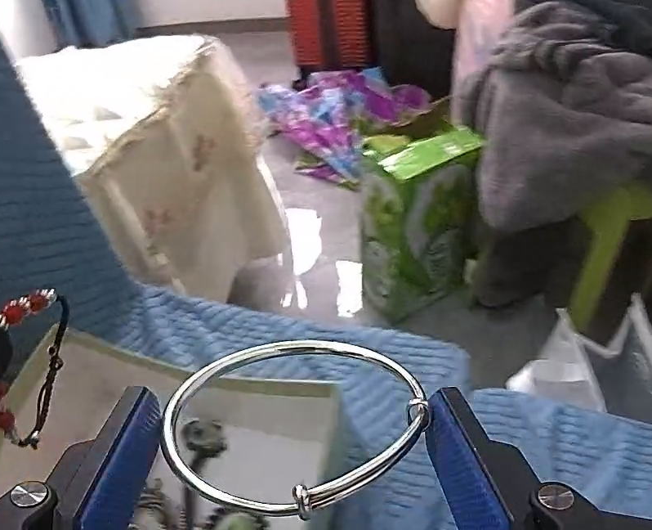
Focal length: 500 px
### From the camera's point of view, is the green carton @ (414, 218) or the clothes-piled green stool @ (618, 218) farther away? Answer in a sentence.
Between the clothes-piled green stool @ (618, 218) and the green carton @ (414, 218), the more distant from the lens is the green carton.

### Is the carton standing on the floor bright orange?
No, the carton is green.

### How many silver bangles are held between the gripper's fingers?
There is one silver bangle between the fingers.

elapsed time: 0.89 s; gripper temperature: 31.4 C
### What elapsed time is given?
The elapsed time is 0.89 s.

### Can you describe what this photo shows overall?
A gripper with two blue-padded fingers holds a shiny silver bangle above a shallow open box of small items, which rests on ribbed blue fabric. Behind it is a cluttered room with a grey floor, a cream-covered piece of furniture, a green carton, a colorful purple bundle and a pile of grey cloth.

